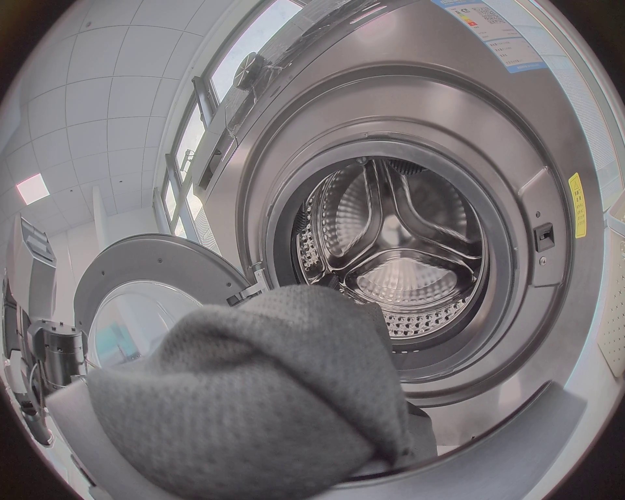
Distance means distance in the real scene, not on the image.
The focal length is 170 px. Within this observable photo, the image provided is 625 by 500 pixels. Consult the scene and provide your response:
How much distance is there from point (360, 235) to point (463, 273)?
295mm

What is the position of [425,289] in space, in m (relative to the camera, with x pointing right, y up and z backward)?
(0.314, -0.110, -0.409)

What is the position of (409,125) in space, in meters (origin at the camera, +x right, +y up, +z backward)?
(0.084, 0.107, -0.113)

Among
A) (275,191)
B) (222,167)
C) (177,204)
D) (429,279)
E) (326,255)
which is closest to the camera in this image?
(275,191)

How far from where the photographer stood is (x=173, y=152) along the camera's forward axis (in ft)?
6.69

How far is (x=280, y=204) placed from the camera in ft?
0.70

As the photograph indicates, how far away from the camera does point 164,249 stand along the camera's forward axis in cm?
23.4

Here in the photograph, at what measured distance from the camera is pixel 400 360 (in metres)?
0.21

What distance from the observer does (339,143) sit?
0.15 meters

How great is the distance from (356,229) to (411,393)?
0.40 meters

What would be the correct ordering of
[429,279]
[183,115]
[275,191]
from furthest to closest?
[183,115] → [429,279] → [275,191]

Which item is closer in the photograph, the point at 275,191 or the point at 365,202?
the point at 275,191

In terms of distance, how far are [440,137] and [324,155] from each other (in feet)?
0.36

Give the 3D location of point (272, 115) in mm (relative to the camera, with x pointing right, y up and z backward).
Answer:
(-49, 165, -172)

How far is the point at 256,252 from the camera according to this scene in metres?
0.29

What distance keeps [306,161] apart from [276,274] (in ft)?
0.57

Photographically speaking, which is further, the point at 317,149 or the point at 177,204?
the point at 177,204

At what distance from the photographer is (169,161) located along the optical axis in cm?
207.3

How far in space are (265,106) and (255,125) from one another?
29 mm

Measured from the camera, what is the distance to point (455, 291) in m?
0.36

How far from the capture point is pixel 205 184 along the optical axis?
306 mm

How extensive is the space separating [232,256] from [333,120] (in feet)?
0.99

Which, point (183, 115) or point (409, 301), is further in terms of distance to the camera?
point (183, 115)
